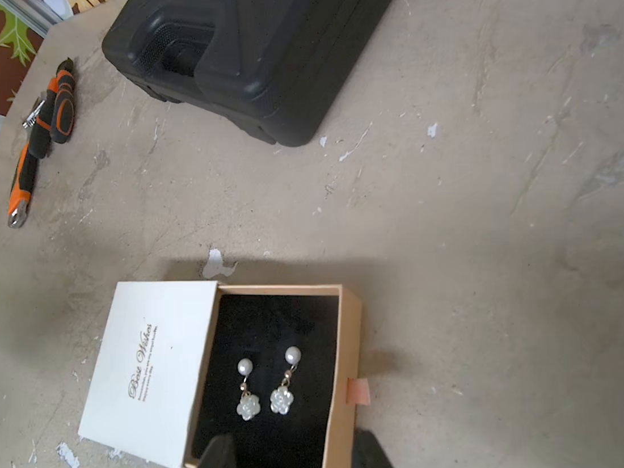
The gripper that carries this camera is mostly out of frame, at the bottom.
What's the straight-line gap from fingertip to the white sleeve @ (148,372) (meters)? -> Around 0.152 meters, I'd say.
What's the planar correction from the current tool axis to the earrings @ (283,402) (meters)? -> To line the gripper up with the earrings @ (283,402) in its own frame, it should move 0.004 meters left and 0.061 meters down.
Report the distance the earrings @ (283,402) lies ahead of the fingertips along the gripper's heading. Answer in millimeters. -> About 70 millimeters.
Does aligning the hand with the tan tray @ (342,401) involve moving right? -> Yes
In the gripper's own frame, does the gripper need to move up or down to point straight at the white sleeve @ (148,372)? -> Move down.
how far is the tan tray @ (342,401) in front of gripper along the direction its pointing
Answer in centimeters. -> Roughly 6.0 centimeters ahead of the tips.
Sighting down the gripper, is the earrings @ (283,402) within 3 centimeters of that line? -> No
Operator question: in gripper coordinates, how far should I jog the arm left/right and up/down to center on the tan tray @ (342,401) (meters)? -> Move the gripper 0.023 meters right and 0.049 meters down.
